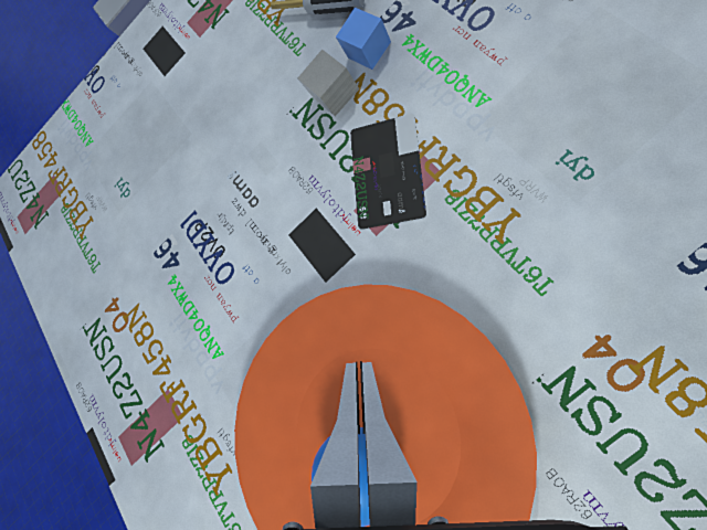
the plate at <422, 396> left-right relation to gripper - Right
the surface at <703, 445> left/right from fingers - Right 0.192 m
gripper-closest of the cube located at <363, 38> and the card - The card
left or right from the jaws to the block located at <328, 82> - Left
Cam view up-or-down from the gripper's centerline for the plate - Down
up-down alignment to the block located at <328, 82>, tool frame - Up 0.101 m
